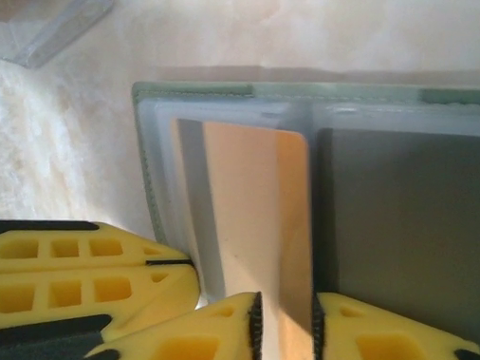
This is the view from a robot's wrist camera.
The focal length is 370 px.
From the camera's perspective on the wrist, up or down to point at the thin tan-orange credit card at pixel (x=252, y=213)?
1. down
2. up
2. up
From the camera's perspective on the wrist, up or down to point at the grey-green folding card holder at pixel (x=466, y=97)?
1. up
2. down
1. up
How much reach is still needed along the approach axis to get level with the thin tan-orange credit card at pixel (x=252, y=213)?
1.4 centimetres
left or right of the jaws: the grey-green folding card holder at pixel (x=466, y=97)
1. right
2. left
1. right
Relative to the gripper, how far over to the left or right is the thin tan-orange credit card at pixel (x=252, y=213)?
0.9 centimetres left
